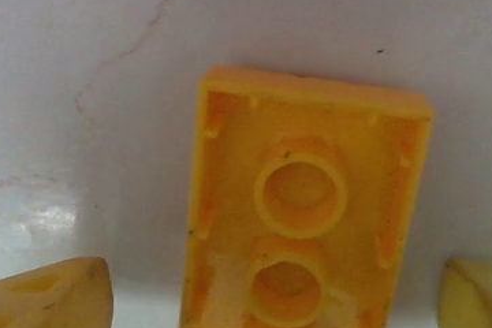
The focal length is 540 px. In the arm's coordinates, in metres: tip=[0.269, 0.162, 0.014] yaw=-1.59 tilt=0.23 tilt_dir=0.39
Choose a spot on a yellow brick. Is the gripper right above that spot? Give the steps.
Yellow brick: pixel (306, 231)
Going straight down, the gripper lands at: (277, 286)
Offset right in the image ≈ 0.006 m
Offset up in the image ≈ 0.017 m
Image right, in the arm's axes = (cos(yaw), sin(yaw)) = (cos(-1.59), sin(-1.59)) = (-0.019, -1.000)
Image up, in the arm's axes = (-sin(yaw), cos(yaw)) = (1.000, -0.019)
Move = offset right × image right + offset up × image up = 0.006 × (-0.019, -1.000) + 0.017 × (1.000, -0.019) = (0.017, -0.006) m
Target = tip + move = (0.269, 0.162) + (0.017, -0.006) = (0.286, 0.156) m
Distance to move = √(0.017² + (-0.006)²) = 0.018 m
Lined up (within 0.02 m)? 0.018 < 0.02, so yes
